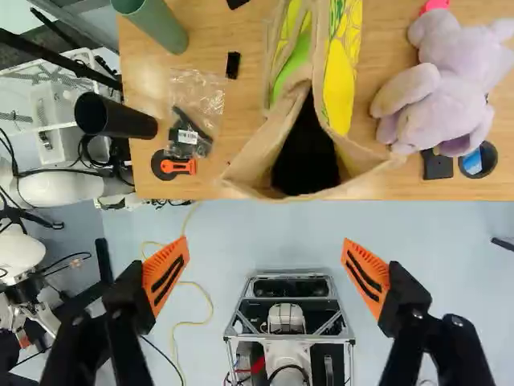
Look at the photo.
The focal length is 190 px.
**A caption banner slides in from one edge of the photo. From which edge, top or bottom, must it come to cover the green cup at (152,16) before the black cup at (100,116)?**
top

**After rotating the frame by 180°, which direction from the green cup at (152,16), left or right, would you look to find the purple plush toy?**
left

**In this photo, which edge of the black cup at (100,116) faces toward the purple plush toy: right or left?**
right

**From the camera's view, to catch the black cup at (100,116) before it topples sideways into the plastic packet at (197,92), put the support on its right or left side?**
right

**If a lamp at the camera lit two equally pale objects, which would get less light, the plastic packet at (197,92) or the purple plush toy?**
the plastic packet

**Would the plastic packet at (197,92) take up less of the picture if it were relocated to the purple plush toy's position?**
no

